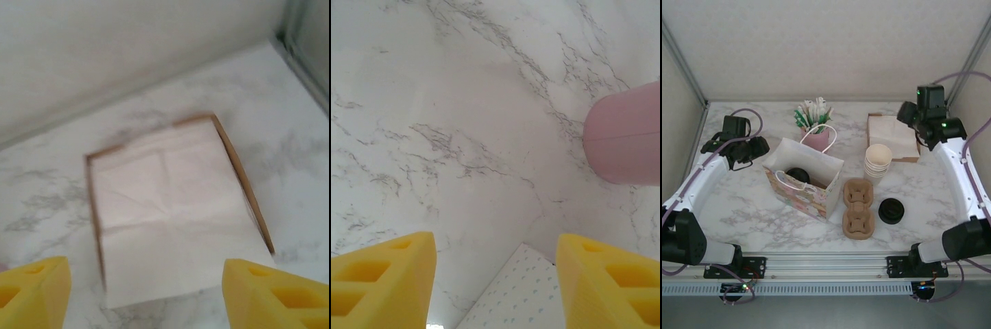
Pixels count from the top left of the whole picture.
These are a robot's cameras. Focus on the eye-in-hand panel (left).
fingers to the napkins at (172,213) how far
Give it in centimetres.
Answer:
approximately 27.3 centimeters
